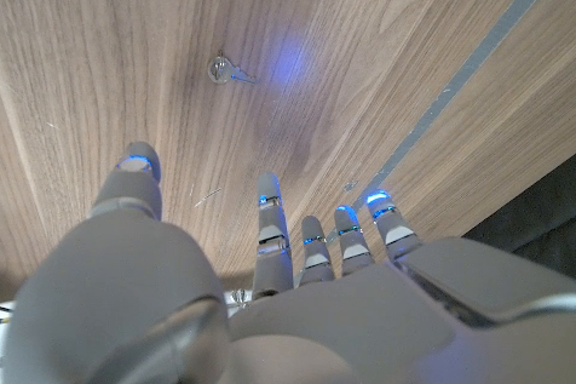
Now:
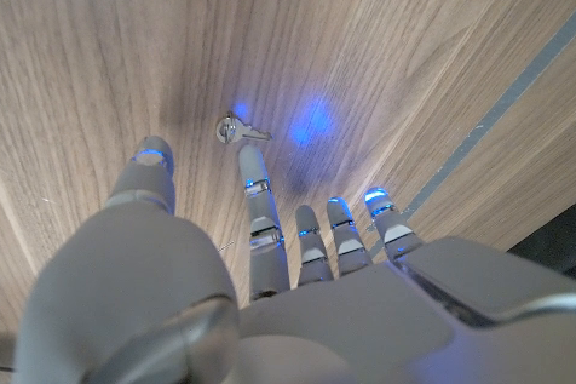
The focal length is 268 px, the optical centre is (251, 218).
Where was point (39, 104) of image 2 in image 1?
[50, 26]
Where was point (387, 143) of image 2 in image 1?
[363, 99]
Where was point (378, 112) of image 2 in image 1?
[354, 65]
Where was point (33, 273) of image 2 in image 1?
[34, 201]
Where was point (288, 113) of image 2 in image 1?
[273, 58]
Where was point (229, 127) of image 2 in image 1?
[219, 66]
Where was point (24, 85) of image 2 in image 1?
[38, 5]
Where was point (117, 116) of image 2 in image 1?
[119, 46]
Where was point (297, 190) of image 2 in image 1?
[280, 140]
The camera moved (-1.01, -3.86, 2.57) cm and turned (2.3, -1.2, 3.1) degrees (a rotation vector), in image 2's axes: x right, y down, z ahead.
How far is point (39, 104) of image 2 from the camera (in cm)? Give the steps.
Match in image 1: (50, 26)
Lens distortion: small, but non-square pixels can throw off triangulation
Estimated depth ≈ 14.8 cm
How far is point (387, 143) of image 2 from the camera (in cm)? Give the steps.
Match in image 1: (363, 99)
Lens distortion: small, but non-square pixels can throw off triangulation
Estimated depth ≈ 21.8 cm
